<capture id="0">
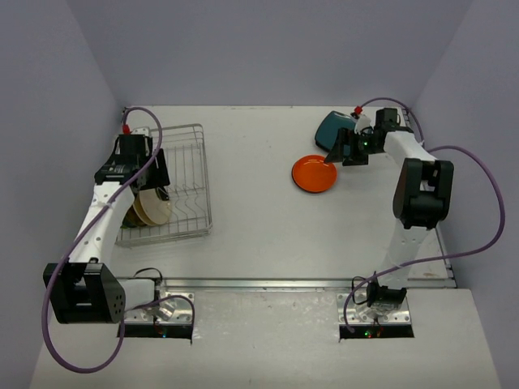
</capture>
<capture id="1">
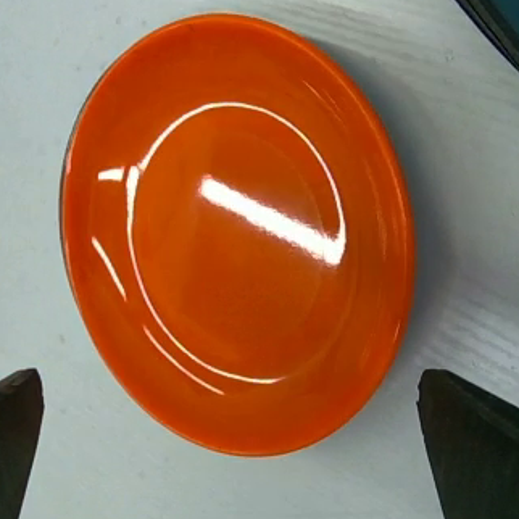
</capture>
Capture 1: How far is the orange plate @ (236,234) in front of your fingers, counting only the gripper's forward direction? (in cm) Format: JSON {"value_cm": 8.5}
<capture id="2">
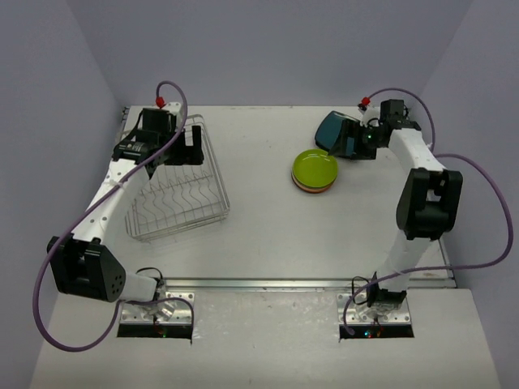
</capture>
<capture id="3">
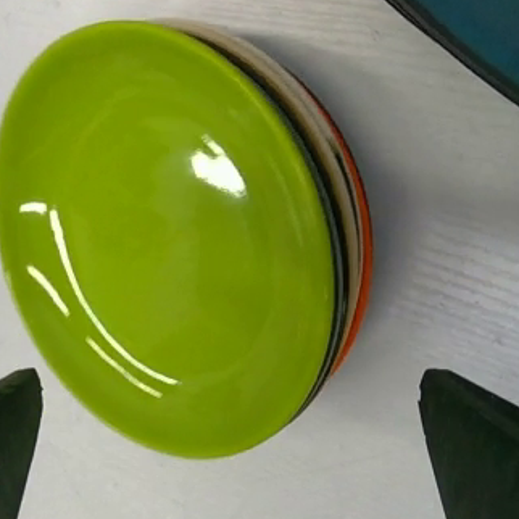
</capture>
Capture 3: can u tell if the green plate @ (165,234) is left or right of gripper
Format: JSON {"value": "left"}
